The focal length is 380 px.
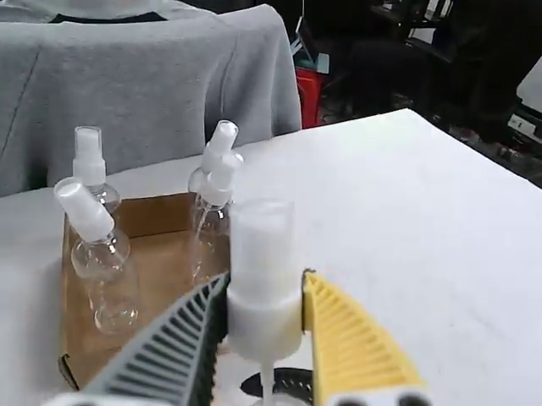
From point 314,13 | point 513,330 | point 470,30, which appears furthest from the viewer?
point 314,13

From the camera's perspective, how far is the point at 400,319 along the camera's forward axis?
36.5cm

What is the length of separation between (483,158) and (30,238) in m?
0.625

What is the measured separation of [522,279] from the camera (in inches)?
16.55

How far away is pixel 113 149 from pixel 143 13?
166 mm

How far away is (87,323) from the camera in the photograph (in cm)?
31.8

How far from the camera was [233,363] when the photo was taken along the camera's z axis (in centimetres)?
31.1

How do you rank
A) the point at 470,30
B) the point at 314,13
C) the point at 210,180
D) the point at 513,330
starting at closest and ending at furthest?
the point at 210,180
the point at 513,330
the point at 470,30
the point at 314,13

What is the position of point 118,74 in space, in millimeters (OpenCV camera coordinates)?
(-152, -129, 379)

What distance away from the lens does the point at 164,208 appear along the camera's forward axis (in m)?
0.385

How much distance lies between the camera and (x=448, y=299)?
38.9 centimetres

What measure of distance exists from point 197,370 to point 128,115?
0.381 m

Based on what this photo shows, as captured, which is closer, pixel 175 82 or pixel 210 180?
pixel 210 180

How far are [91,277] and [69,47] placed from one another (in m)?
0.208

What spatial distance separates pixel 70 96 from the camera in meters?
0.372

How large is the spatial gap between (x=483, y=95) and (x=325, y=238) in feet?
4.385

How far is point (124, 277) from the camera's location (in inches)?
11.64

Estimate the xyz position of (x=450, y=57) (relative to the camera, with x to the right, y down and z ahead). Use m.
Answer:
(0.673, -0.558, 1.450)

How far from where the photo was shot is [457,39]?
1.429 metres

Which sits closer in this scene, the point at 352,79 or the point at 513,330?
the point at 513,330

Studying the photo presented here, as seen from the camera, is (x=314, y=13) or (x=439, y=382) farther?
(x=314, y=13)

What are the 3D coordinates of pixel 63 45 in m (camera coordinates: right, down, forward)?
(-0.184, -0.141, 0.338)

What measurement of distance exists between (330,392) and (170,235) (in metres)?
0.348
